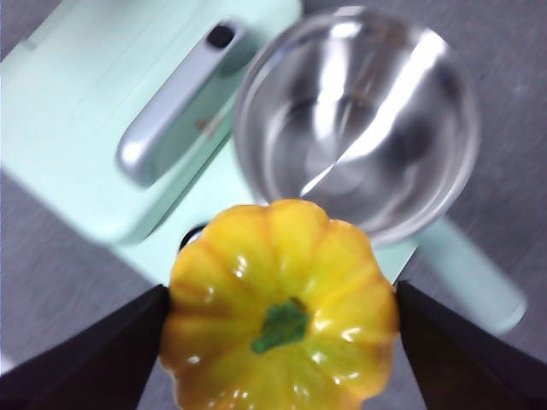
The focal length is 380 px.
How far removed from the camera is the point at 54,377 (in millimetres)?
73

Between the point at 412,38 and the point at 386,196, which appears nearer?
the point at 412,38

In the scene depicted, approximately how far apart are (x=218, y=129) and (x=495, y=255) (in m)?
0.285

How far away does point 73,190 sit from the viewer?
29.6cm

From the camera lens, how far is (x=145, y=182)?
0.286 meters

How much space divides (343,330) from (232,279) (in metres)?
0.032

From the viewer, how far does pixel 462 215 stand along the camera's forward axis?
0.379 metres

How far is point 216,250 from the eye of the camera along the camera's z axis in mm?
106

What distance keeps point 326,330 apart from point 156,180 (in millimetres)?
228

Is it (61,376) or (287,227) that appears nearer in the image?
(61,376)

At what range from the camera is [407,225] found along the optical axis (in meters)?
0.240

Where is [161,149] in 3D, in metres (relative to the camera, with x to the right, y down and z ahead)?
(-0.091, -0.042, 0.295)

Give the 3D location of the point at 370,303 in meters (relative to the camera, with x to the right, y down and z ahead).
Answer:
(0.024, 0.027, 0.103)

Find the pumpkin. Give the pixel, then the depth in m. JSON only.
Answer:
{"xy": [279, 291], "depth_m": 0.103}

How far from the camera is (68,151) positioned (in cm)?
30.1

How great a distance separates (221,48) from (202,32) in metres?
0.058

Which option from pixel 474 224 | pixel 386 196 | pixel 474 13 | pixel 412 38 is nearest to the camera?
pixel 412 38

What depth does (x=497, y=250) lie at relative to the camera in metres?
0.373
